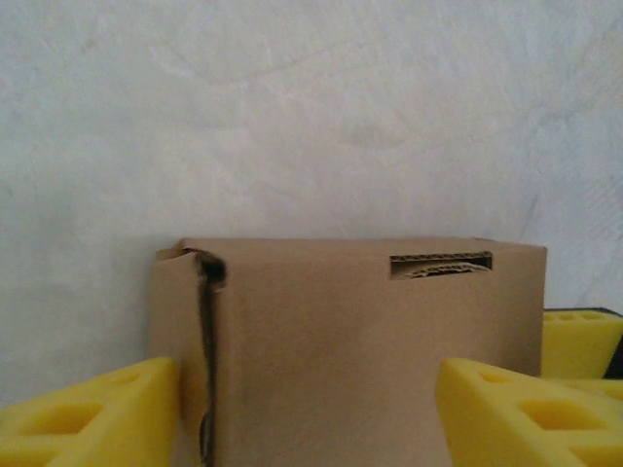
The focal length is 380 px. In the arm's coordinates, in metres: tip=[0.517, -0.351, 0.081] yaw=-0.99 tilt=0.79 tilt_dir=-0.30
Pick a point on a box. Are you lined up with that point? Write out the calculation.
Box: pixel (310, 344)
Where the gripper would land if it went straight down: (299, 374)
Gap right in the picture ~ 0.003 m
Gap up in the picture ~ 0.008 m
Picture right, in the arm's axes = (cos(yaw), sin(yaw)) = (cos(-0.99), sin(-0.99)) = (0.549, -0.836)
Picture up, in the arm's axes = (-sin(yaw), cos(yaw)) = (0.836, 0.549)
Move = gap right * picture right + gap up * picture up = 0.003 * (0.549, -0.836) + 0.008 * (0.836, 0.549) = (0.008, 0.002) m
New position = tip + move = (0.517, -0.351) + (0.008, 0.002) = (0.525, -0.349) m
Length of the move = sqrt(0.008**2 + 0.002**2) = 0.008 m
Lined up (within 0.02 m)? 0.008 < 0.02, so yes
